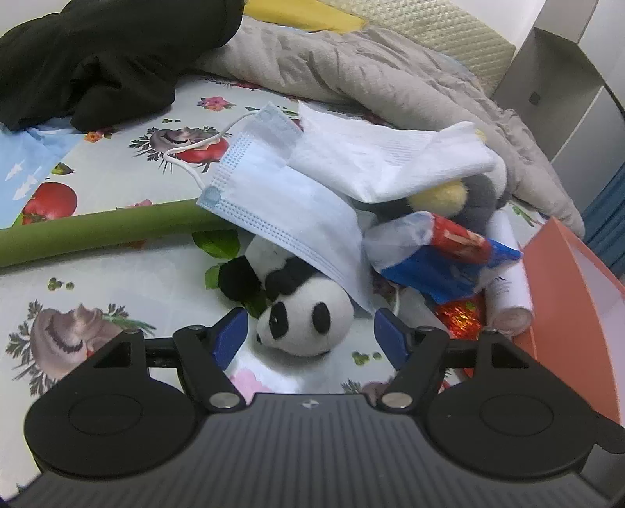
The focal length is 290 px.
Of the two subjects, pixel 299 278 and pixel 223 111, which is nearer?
pixel 299 278

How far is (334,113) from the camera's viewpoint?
494mm

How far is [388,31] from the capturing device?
80.5 cm

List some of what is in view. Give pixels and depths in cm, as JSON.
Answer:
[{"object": "blue face mask", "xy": [281, 210], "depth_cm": 17.7}, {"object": "black garment", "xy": [97, 51], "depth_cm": 23.0}, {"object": "white sock", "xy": [386, 156], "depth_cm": 25.1}, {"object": "grey quilt", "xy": [352, 70], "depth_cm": 45.6}, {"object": "long green foam stick", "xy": [97, 230], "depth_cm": 18.3}, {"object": "small panda plush", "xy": [308, 320], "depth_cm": 16.9}]

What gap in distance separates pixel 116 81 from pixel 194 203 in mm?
219

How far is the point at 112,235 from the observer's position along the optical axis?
19.1cm

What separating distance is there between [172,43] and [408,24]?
5.165 feet

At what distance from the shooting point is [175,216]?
0.712 feet

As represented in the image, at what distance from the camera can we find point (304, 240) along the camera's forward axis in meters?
0.182

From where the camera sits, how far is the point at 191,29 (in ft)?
1.022

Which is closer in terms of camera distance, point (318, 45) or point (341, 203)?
point (341, 203)

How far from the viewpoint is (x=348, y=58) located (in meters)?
0.464

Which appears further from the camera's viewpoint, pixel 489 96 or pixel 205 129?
pixel 489 96

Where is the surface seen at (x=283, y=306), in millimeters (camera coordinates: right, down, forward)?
(-17, 37, 177)

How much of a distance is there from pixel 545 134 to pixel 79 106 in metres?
2.271

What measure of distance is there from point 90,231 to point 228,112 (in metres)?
0.282

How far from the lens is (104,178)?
24.1 centimetres

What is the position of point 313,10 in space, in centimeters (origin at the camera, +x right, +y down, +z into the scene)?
(1.3, -123.3, 115.9)
